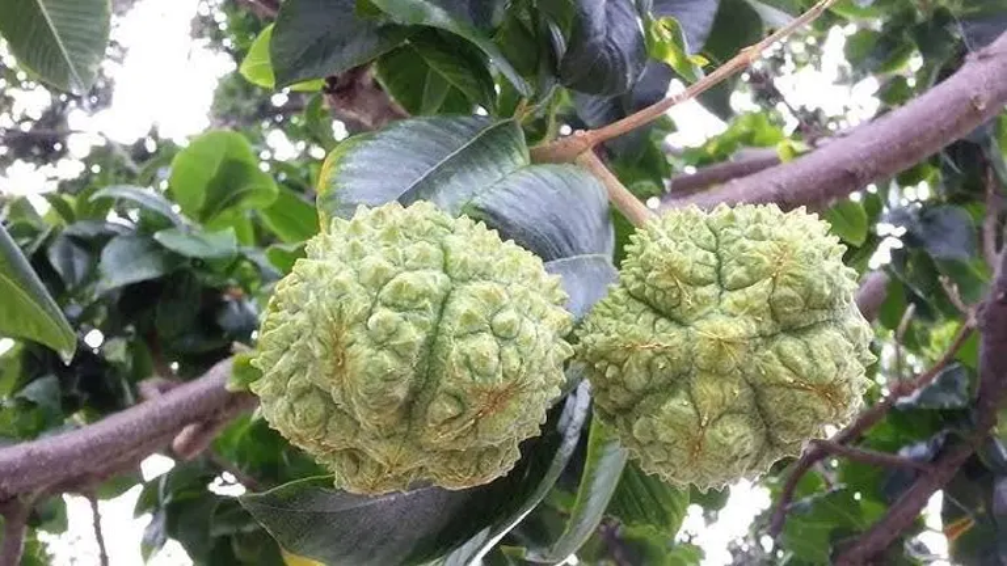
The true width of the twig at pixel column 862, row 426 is 0.5 cm.
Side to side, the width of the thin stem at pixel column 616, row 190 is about 0.5 cm.
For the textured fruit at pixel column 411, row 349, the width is 6.4 cm.
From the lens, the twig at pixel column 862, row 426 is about 68.8 cm away.
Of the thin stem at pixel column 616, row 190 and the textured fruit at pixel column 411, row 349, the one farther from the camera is the thin stem.
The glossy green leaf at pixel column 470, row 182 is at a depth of 42.8 cm.
